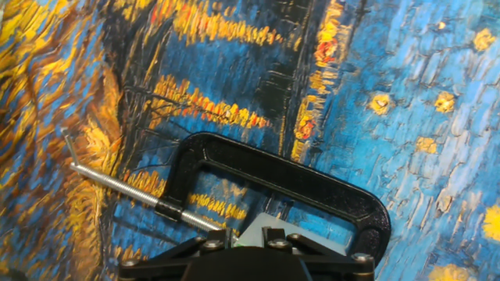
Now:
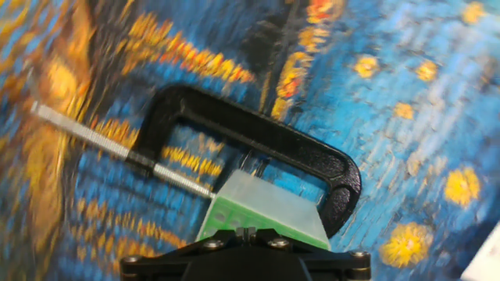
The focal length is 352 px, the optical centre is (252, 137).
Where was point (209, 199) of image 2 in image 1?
hidden
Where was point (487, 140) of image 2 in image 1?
out of view
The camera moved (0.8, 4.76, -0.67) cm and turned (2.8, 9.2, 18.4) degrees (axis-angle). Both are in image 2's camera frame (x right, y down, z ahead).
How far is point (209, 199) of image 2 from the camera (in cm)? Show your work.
In image 1: hidden, so can't triangulate
Depth by eye ≈ 47.9 cm
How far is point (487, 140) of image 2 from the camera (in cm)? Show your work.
In image 1: out of view, so can't triangulate
Depth by eye ≈ 46.4 cm
